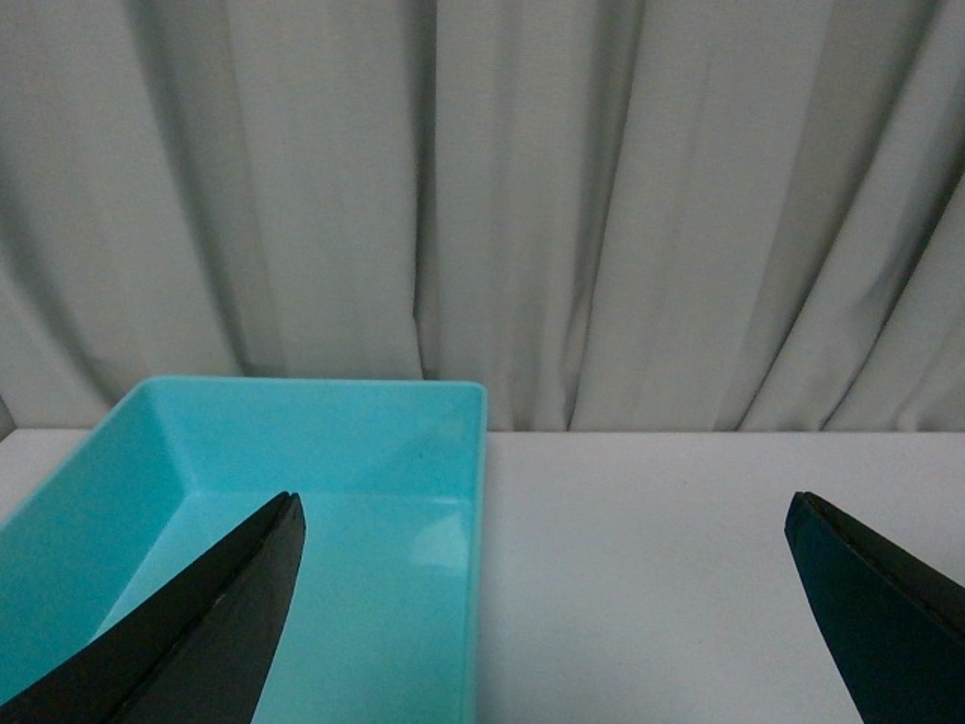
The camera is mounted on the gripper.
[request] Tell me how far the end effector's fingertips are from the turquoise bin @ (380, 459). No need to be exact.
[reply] My estimate: 35cm.
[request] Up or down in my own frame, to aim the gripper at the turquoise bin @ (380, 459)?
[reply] The gripper should go down.
